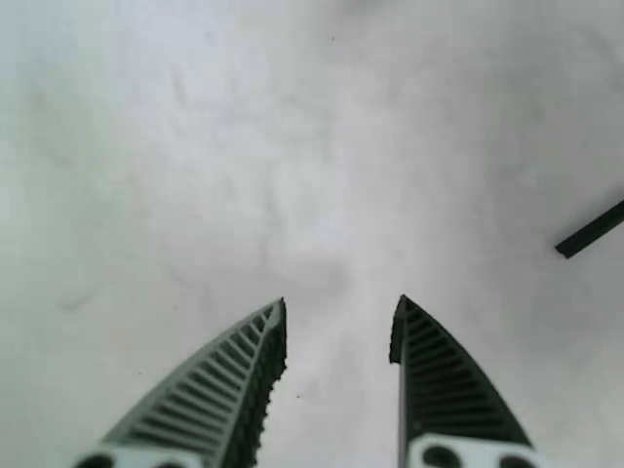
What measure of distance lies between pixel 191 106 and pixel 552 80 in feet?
0.334

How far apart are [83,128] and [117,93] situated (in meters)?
0.015

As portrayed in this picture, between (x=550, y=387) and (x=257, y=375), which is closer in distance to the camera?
(x=257, y=375)

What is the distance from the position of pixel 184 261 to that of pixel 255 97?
0.055 metres

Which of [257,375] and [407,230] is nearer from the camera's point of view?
[257,375]

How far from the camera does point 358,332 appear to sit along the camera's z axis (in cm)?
13.7

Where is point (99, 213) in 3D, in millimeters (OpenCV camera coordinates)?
(-63, -5, 140)

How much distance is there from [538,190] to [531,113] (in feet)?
0.071

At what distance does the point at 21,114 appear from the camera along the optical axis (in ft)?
0.452

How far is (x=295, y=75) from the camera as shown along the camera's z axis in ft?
0.420

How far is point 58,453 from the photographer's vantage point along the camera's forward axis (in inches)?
6.00

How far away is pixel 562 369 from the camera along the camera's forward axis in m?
0.133

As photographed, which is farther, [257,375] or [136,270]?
[136,270]

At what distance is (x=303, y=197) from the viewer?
133 mm

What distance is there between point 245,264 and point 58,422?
0.281 feet

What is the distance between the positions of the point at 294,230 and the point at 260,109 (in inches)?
1.46

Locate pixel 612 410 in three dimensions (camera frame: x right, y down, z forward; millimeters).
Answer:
(94, 55, 133)

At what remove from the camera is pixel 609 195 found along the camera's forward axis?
124 mm

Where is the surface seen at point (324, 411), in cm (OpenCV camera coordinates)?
(0.7, 5.8, 14.2)

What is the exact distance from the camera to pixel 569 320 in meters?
0.130

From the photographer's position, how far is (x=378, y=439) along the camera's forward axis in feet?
0.463
